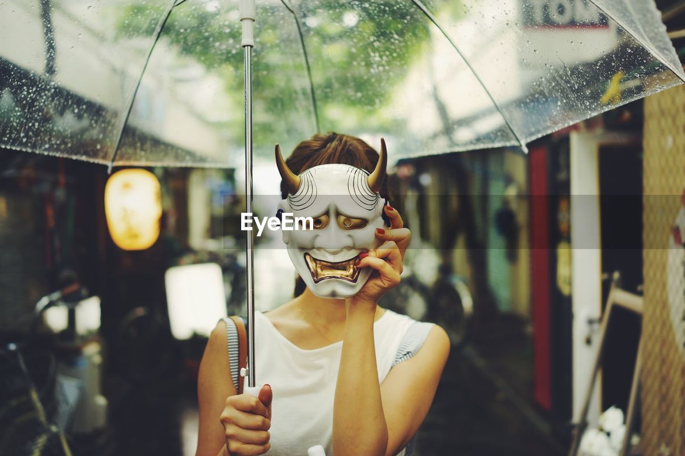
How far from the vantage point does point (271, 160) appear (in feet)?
10.3

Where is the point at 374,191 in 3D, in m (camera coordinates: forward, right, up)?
(1.63, 0.09, 0.10)

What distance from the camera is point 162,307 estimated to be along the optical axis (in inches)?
309

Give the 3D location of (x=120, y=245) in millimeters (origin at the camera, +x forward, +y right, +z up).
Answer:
(6539, -2414, -187)

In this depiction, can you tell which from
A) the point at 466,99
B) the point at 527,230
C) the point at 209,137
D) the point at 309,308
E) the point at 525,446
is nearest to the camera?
the point at 309,308

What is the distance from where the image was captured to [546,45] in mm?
2023

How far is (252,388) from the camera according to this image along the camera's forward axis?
4.87 ft

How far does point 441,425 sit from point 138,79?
502 centimetres

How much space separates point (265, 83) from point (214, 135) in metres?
0.42

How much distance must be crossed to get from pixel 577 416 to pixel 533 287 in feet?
6.06

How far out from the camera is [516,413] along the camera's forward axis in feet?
21.6

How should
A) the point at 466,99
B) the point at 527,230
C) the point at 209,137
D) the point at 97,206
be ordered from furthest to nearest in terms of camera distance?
the point at 527,230 → the point at 97,206 → the point at 209,137 → the point at 466,99

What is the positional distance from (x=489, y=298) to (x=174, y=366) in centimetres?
683

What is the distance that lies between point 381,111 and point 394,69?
0.78 feet

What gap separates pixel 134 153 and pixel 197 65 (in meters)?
0.46

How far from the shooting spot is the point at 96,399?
5411 mm

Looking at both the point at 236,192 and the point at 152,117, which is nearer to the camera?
the point at 152,117

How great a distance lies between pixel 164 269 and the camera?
29.7 ft

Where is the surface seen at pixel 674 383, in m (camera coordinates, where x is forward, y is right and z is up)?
(3.34, 1.81, -0.85)

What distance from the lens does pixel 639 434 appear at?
4.06m

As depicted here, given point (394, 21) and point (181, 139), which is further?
point (181, 139)

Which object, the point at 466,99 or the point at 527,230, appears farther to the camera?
the point at 527,230

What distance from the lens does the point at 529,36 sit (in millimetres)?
2010
